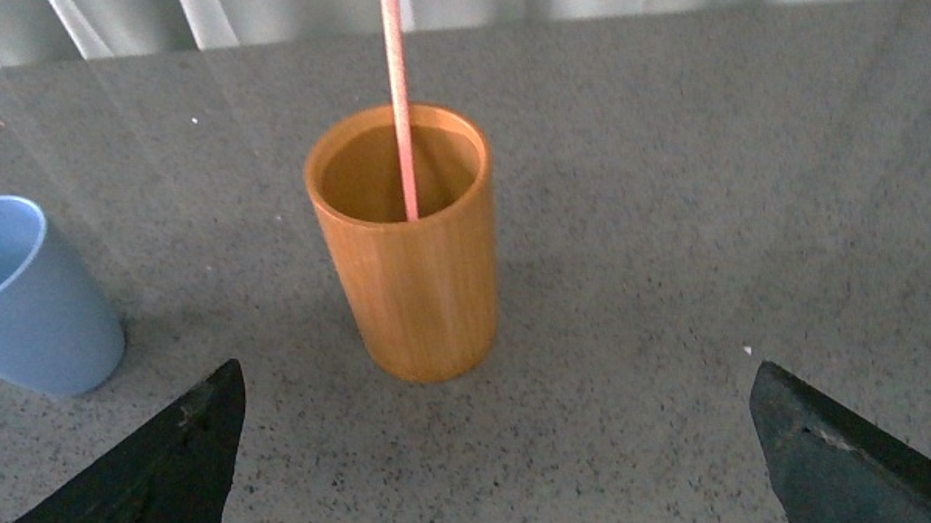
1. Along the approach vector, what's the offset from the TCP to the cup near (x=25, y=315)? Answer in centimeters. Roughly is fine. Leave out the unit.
16
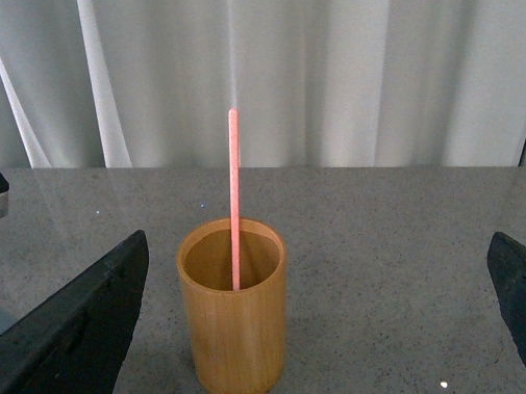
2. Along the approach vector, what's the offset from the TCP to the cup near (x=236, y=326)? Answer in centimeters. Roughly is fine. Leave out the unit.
11
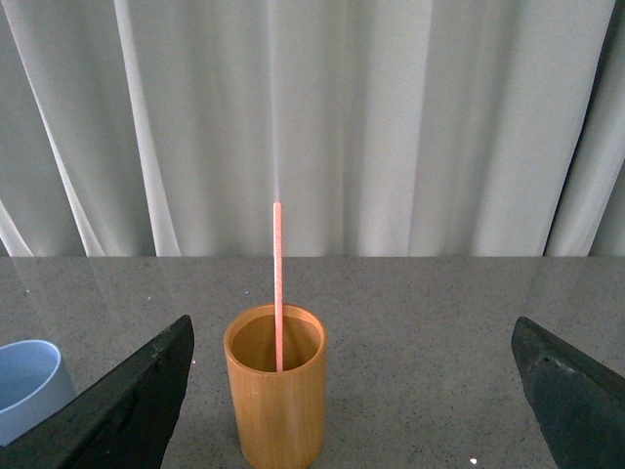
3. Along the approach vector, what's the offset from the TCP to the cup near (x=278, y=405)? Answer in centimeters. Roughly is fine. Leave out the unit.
12
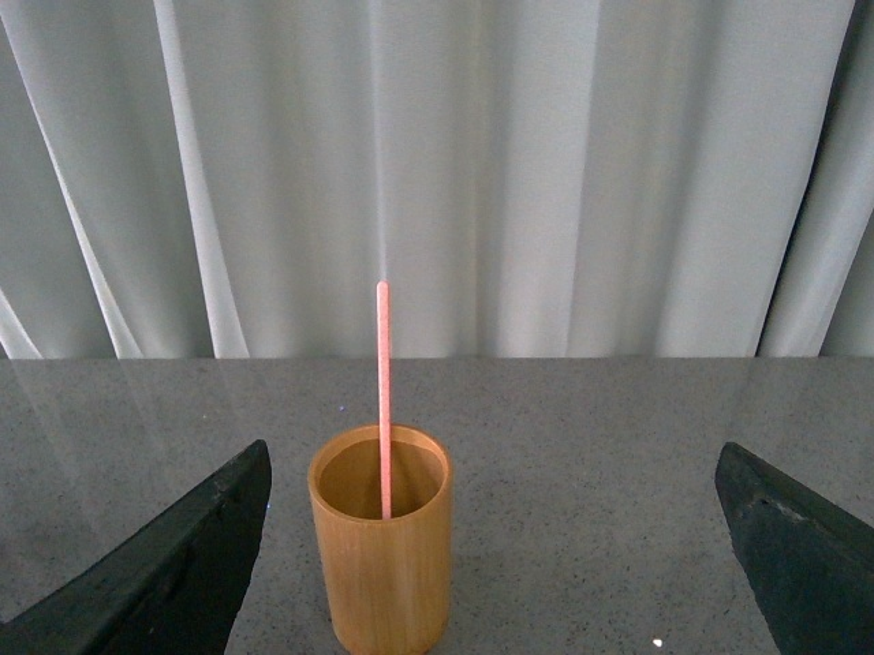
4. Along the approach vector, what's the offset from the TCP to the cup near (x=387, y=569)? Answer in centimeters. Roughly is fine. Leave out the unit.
11
